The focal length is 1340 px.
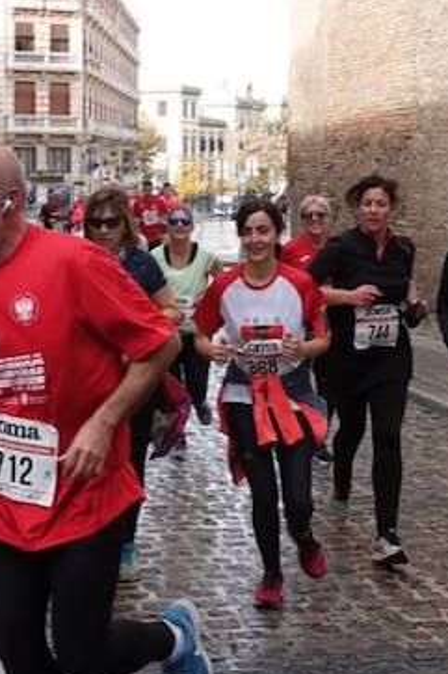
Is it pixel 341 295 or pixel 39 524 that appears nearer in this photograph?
pixel 39 524

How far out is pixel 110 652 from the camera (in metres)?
3.54

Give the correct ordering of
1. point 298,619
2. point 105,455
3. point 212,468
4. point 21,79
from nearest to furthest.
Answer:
point 105,455 → point 298,619 → point 212,468 → point 21,79

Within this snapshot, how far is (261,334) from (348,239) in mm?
1260

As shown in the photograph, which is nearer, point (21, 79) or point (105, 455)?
point (105, 455)

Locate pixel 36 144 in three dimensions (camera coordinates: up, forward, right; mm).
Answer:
(10601, 73124, -10380)

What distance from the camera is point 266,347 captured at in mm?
5669

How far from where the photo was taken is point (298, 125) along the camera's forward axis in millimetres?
20816

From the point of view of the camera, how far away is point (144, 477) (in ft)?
25.2

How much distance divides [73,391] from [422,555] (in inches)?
136

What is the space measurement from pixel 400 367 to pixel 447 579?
38.9 inches

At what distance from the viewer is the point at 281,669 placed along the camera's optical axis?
4945 mm

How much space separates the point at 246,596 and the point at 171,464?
289cm

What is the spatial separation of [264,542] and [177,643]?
1768 mm

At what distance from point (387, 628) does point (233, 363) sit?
3.94 feet

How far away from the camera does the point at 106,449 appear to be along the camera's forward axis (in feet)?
10.9

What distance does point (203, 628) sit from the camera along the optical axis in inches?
211

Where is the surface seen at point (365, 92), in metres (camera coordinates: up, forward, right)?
(3.21, 17.52, 1.86)

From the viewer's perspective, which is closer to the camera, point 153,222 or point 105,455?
point 105,455

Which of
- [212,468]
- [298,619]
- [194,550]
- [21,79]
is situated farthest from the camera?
[21,79]

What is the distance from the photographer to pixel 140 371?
3400 mm

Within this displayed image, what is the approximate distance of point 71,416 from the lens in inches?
133

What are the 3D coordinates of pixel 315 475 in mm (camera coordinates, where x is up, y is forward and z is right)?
(-820, 8280, 542)
